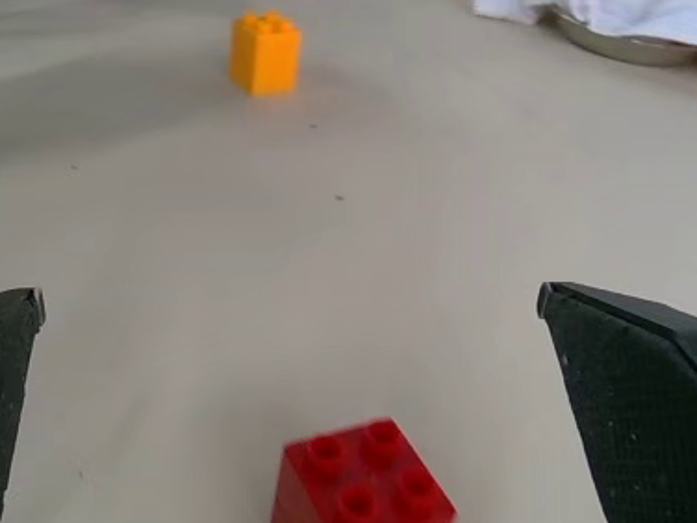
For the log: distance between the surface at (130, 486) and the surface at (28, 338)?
A string stretched from the surface at (130, 486) to the surface at (28, 338) would measure 0.115 m.
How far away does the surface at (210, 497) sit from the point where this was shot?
The depth of the surface at (210, 497) is 0.201 m.
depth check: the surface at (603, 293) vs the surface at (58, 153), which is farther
Of the surface at (603, 293) and the surface at (58, 153), the one farther from the camera is the surface at (58, 153).
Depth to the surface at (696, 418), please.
Relative to the camera, the surface at (696, 418) sits at a depth of 0.074 m.
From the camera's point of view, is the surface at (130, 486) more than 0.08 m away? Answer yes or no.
Yes
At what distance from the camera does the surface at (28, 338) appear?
From where the picture was taken, the surface at (28, 338) is about 0.097 m away.
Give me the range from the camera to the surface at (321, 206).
The surface at (321, 206) appears at a camera distance of 0.341 m.
